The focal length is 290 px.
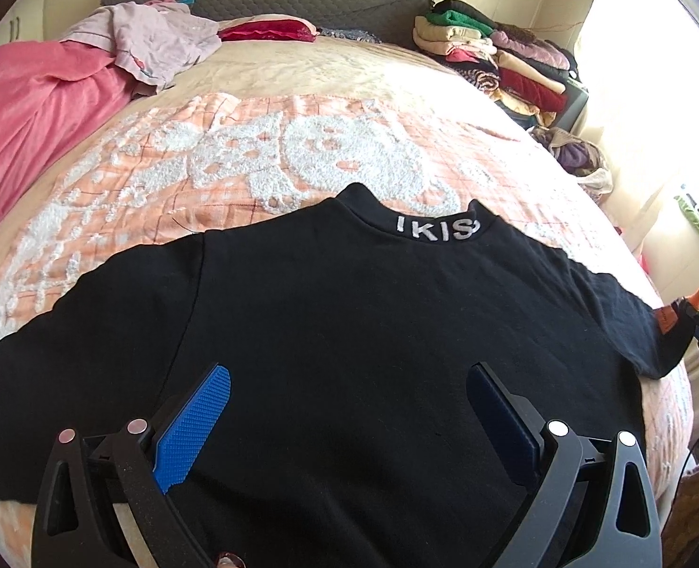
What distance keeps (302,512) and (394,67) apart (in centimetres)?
106.2

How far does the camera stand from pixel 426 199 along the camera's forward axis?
0.289m

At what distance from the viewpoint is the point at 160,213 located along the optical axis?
210 mm

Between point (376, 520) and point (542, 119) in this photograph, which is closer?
point (376, 520)

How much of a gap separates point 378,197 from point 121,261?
0.750 feet

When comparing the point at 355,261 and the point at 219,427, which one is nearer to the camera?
the point at 219,427

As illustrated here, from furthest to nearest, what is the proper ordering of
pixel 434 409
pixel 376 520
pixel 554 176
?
1. pixel 554 176
2. pixel 434 409
3. pixel 376 520

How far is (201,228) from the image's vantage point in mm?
205

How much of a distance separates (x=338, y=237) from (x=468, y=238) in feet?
0.396

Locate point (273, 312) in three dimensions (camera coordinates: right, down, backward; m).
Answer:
(-0.043, 0.016, -0.162)

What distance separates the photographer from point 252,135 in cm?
31.0

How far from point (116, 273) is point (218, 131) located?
0.835ft

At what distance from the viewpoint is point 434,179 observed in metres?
0.320

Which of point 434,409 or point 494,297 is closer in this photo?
point 434,409

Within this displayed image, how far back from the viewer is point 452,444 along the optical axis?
0.138 m

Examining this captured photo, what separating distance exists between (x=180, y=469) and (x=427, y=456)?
4.78 inches

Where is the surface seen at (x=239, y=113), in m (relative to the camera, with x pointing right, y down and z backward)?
(-0.158, -0.248, -0.349)

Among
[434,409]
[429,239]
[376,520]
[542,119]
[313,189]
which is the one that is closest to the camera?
[376,520]

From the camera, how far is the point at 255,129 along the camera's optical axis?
12.63 inches

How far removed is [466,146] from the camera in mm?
427

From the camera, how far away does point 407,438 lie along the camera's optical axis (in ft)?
0.449

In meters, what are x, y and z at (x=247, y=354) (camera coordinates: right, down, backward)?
(-0.054, 0.038, -0.145)

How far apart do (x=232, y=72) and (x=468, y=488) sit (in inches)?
32.13
